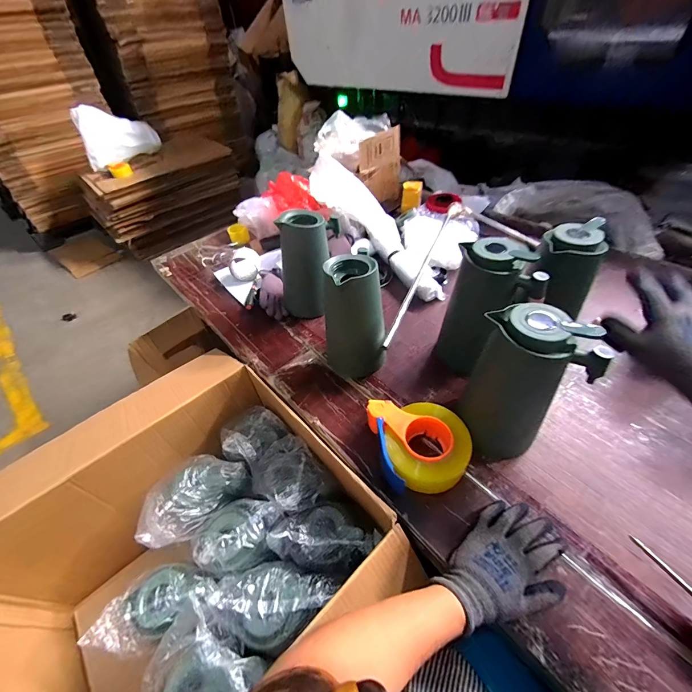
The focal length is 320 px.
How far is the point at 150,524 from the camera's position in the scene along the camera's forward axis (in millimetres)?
575

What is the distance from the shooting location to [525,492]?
512 millimetres

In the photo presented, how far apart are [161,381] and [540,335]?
799mm

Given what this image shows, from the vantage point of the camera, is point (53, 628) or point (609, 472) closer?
point (609, 472)

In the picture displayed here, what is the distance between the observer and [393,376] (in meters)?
0.698

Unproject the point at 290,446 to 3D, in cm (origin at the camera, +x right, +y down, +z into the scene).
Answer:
(-11.6, 20.9, 68.0)

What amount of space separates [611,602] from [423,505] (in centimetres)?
25.0

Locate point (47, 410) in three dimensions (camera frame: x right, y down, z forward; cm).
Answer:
(-142.8, 30.7, 155.4)

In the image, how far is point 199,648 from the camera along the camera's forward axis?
45.6 centimetres

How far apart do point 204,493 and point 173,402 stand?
20.3 cm

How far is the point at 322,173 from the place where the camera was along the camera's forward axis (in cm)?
97.0

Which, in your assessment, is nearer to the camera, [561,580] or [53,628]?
[561,580]

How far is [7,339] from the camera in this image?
2026mm

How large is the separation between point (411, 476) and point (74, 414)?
170.1cm

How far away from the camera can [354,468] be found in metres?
0.560

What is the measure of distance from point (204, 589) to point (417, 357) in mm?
575

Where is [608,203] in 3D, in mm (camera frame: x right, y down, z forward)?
(1091, -594, 1350)

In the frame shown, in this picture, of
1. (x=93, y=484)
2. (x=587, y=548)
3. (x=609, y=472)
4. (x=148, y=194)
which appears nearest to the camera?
(x=587, y=548)

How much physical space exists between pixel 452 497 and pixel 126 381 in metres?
1.744

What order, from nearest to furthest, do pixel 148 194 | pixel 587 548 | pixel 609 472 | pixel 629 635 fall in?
pixel 629 635, pixel 587 548, pixel 609 472, pixel 148 194

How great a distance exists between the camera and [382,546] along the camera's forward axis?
46.1 centimetres

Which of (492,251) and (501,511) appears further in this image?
(492,251)

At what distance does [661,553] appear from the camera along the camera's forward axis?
0.445 m
